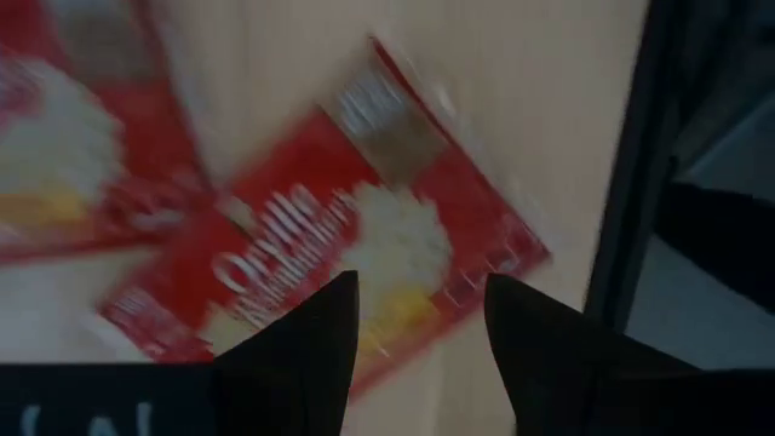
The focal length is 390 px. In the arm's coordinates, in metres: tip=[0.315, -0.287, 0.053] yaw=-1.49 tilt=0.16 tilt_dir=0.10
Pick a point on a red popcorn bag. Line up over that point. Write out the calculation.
Red popcorn bag: pixel (367, 199)
Where the gripper would land: (417, 249)
Offset right in the picture ~ -0.018 m
Offset up in the picture ~ 0.021 m
Picture right, in the arm's axes = (cos(yaw), sin(yaw)) = (cos(-1.49), sin(-1.49)) = (0.081, -0.997)
Picture up, in the arm's axes = (-sin(yaw), cos(yaw)) = (0.997, 0.081)
Move = offset right * picture right + offset up * picture up = -0.018 * (0.081, -0.997) + 0.021 * (0.997, 0.081) = (0.019, 0.020) m
Goal = tip + move = (0.315, -0.287) + (0.019, 0.020) = (0.334, -0.267) m
Distance to move = sqrt(0.019**2 + 0.020**2) = 0.028 m
Lined up before moving (within 0.02 m)? 0.028 >= 0.02, so no
